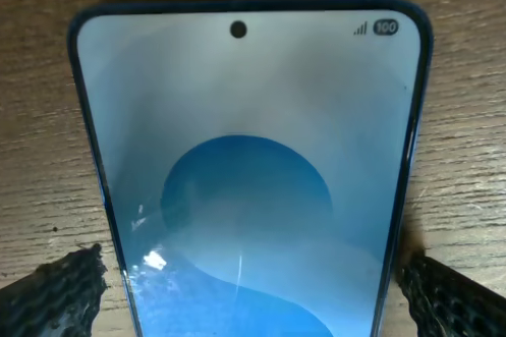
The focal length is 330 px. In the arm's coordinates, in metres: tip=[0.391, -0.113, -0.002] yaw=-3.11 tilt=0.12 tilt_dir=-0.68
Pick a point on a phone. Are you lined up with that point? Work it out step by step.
Phone: pixel (251, 97)
Going straight down, the gripper lands at: (256, 271)
Offset right in the picture ≈ 0.000 m
Offset up in the picture ≈ 0.050 m
Picture right, in the arm's axes = (cos(yaw), sin(yaw)) = (cos(-3.11), sin(-3.11)) = (-1.000, -0.032)
Picture up, in the arm's axes = (-sin(yaw), cos(yaw)) = (0.032, -1.000)
Move = offset right · picture right + offset up · picture up = 0.000 · (-1.000, -0.032) + 0.050 · (0.032, -1.000) = (0.002, -0.050) m
Target = tip + move = (0.391, -0.113) + (0.002, -0.050) = (0.393, -0.163) m
Length of the move = √(0.002² + (-0.050)²) = 0.050 m
Lined up (within 0.02 m)? 0.050 ≥ 0.02, so no
